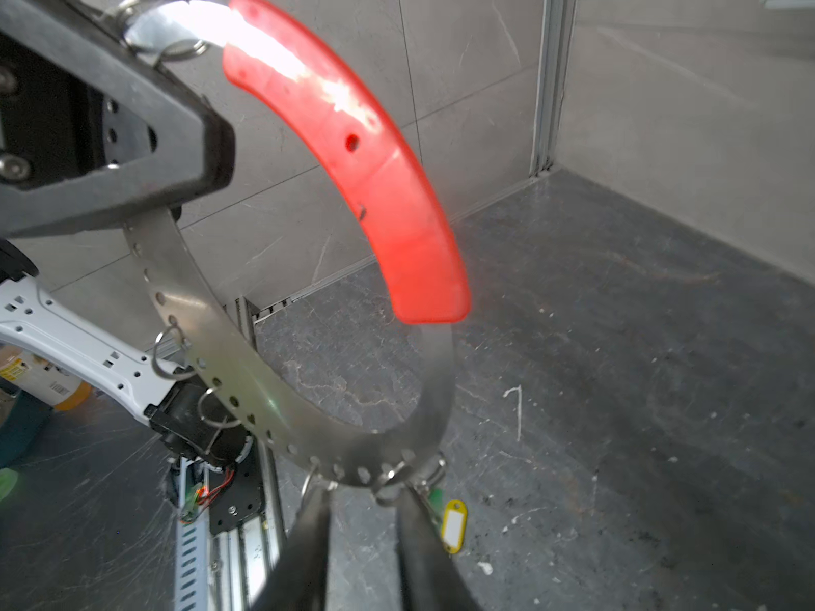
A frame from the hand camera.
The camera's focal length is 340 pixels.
Are the gripper fingertips closer than 70 cm to the yellow-tagged key?

Yes

